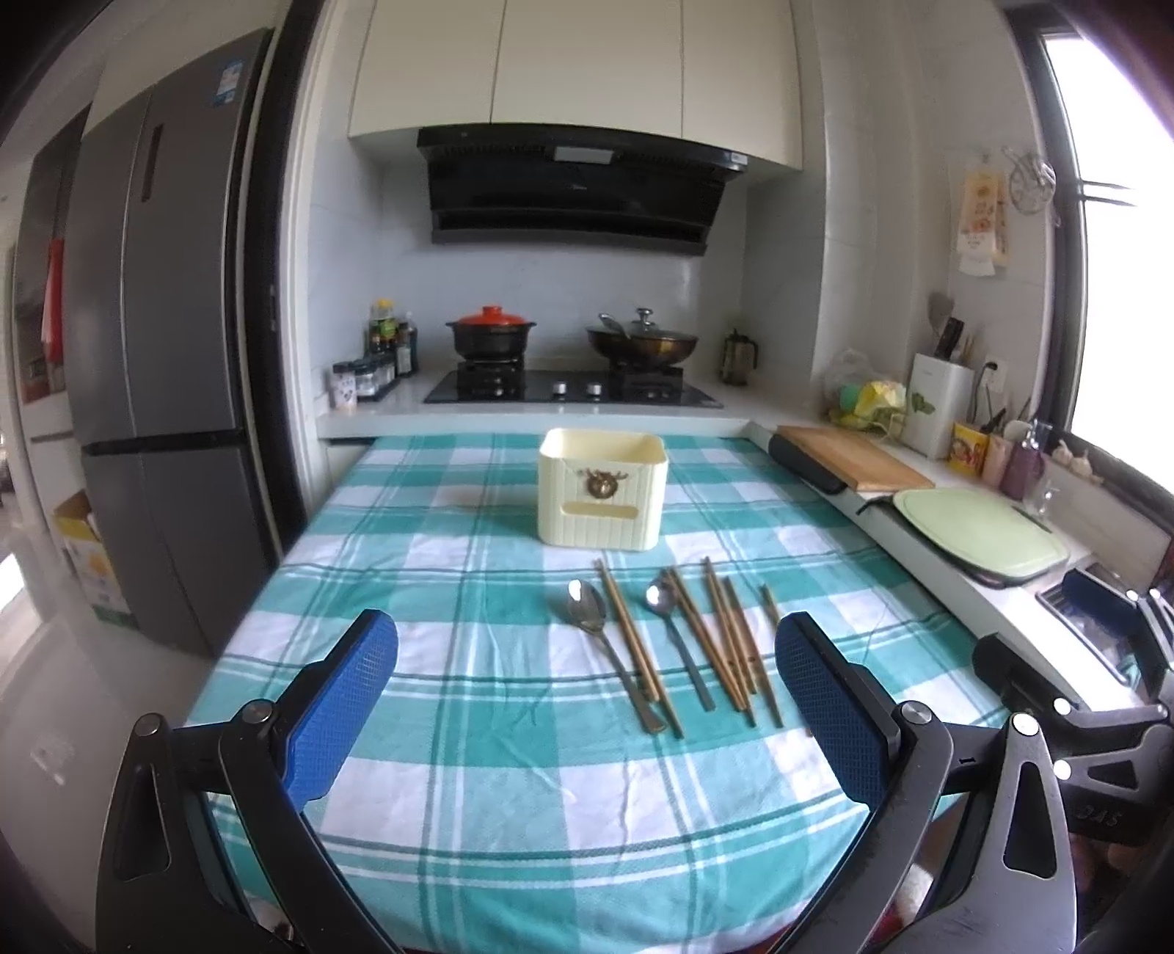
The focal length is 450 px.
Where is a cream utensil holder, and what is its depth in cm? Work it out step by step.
Location: (601, 481)
Edge pixels: (539, 486), (664, 493)
Size in pixels = sqrt((664 - 539)^2 + (493 - 486)^2) = 125 px
Actual size ≈ 15.8 cm
Distance from the camera = focal length * actual size / size in pixels = 450 * 15.8 / 125 = 56.9 cm
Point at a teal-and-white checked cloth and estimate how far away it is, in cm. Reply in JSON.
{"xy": [503, 806], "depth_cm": 26.0}
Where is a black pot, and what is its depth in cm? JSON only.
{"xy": [478, 343], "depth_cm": 113.2}
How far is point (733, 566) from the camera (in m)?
0.570
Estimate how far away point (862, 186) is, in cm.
88.7
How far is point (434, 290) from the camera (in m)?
1.347
